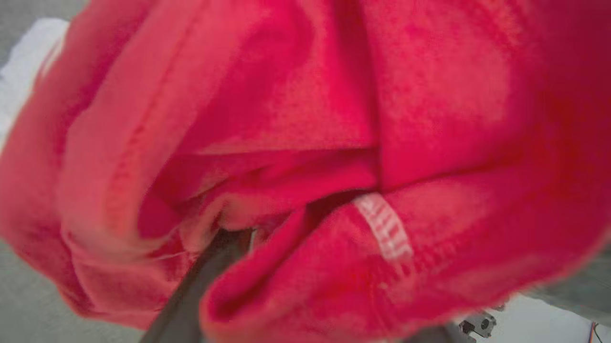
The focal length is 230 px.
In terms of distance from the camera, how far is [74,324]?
4.93 inches

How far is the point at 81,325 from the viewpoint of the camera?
0.126 m
